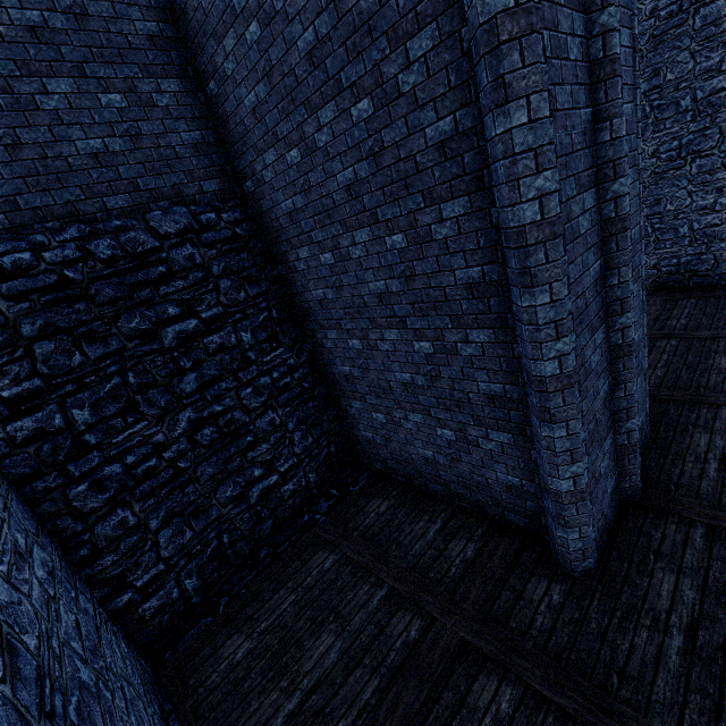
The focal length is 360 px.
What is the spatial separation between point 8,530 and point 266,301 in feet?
15.0

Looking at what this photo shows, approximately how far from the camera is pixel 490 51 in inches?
109

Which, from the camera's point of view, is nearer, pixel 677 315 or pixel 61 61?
pixel 61 61

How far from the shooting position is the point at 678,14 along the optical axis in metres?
9.38

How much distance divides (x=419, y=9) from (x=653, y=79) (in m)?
11.3

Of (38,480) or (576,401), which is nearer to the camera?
(576,401)

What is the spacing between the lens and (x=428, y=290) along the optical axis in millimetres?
4688

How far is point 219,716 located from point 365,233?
20.7 ft

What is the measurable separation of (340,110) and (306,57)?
761 mm

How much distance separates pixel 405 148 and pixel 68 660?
5.72 meters

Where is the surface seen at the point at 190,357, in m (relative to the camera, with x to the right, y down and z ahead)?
(-2.76, -0.08, 5.78)

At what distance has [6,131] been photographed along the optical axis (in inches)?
181

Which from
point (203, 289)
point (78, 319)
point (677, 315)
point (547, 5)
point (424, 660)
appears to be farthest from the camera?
point (677, 315)

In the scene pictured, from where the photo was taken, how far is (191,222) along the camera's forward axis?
5836mm

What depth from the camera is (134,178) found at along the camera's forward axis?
553 centimetres

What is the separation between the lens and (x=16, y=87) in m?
4.62

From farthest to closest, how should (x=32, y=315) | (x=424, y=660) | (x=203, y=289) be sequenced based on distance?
(x=203, y=289) > (x=32, y=315) > (x=424, y=660)

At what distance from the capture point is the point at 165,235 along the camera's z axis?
558cm

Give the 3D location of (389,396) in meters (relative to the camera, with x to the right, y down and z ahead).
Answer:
(0.46, 0.58, 6.29)

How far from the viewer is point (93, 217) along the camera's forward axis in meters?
5.23

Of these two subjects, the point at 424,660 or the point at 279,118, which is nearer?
the point at 424,660

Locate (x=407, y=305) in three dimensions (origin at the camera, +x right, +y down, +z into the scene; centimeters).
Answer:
(62, -80, 505)

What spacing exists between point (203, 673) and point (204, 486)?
8.00 feet
